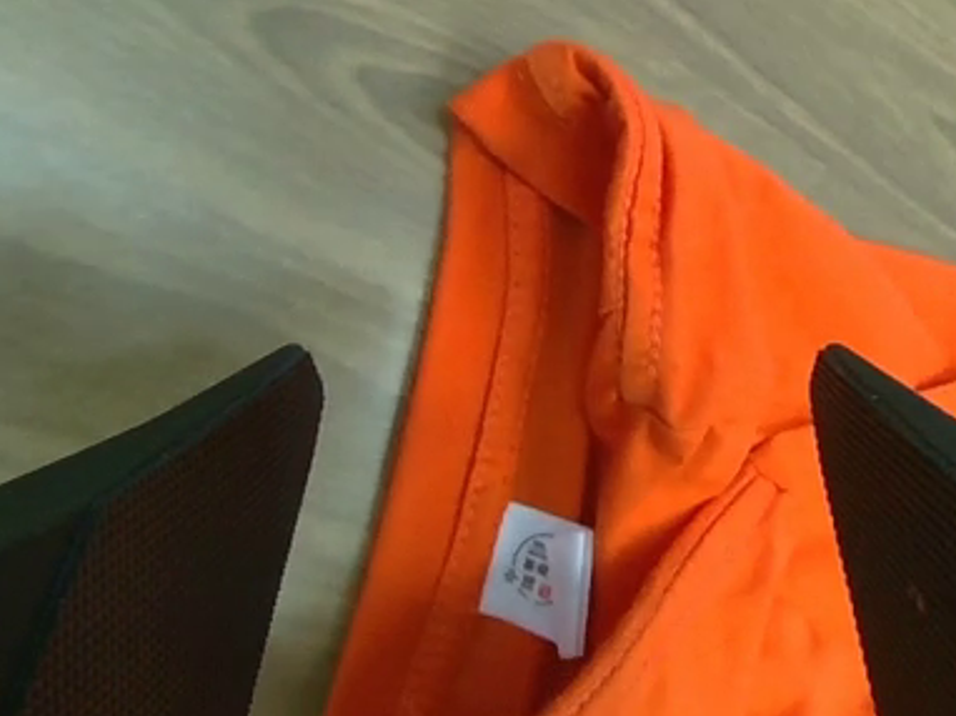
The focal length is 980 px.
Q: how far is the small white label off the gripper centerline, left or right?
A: left 0.8 centimeters
